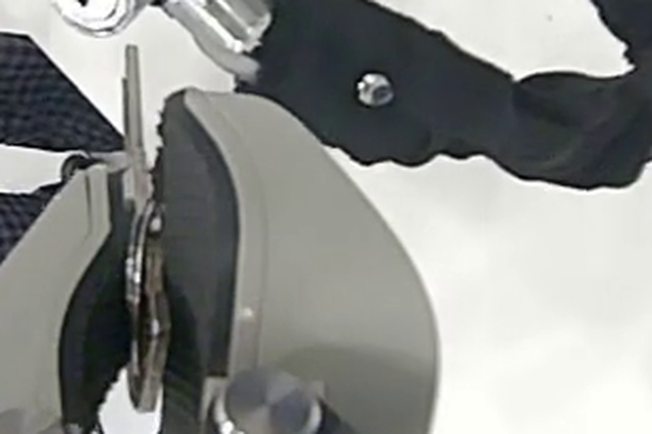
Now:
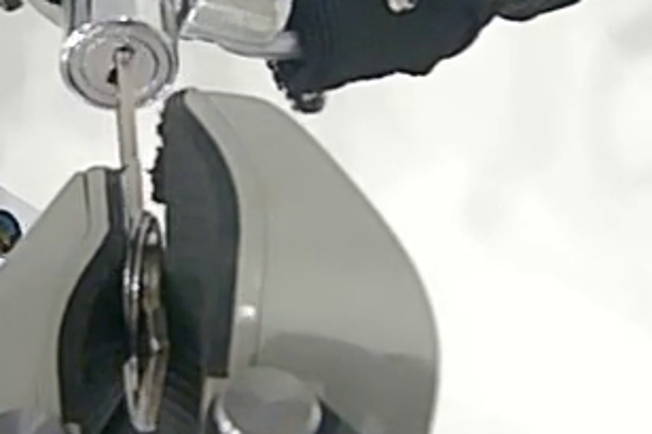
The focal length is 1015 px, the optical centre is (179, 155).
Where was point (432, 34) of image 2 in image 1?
moved
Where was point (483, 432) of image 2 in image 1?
out of view
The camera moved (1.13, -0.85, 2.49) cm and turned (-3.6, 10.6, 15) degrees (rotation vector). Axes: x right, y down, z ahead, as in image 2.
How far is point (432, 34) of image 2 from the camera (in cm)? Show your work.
In image 1: it moved, so can't triangulate
Depth ≈ 20.8 cm
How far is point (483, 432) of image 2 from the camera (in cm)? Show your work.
In image 1: out of view, so can't triangulate
Depth ≈ 50.7 cm
